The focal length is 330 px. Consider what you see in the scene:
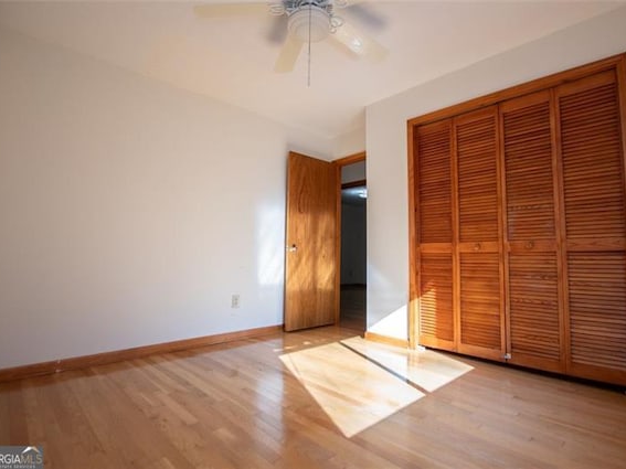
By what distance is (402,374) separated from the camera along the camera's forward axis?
7.46 feet

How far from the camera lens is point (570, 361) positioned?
2076 mm

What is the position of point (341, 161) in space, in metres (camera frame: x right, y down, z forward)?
(0.38, -0.93, 4.23)

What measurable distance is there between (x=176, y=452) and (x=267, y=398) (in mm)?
603

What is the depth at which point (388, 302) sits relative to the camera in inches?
123

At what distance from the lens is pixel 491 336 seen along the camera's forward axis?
2.47 metres

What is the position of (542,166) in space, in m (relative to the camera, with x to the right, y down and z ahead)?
(1.63, -0.48, 2.27)

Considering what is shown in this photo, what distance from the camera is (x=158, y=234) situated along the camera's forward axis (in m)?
2.91

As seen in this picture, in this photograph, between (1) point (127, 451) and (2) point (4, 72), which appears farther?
(2) point (4, 72)

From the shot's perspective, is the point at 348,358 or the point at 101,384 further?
the point at 348,358

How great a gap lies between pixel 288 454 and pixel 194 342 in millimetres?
1964

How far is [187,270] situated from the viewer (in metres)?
3.06

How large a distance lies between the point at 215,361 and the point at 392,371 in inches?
53.5

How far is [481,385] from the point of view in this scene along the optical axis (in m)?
2.06

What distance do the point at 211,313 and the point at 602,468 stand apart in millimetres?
2873

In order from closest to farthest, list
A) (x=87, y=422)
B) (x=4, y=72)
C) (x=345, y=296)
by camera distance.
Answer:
(x=87, y=422) → (x=4, y=72) → (x=345, y=296)

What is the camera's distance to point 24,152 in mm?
2345

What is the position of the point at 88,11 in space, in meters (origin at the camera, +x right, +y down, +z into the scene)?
(-1.41, -1.41, 2.15)

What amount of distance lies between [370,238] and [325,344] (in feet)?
3.67

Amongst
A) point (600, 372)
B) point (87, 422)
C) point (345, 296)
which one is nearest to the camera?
point (87, 422)

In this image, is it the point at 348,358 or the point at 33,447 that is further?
the point at 348,358

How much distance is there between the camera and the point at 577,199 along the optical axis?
2103 mm

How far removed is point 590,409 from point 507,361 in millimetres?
681
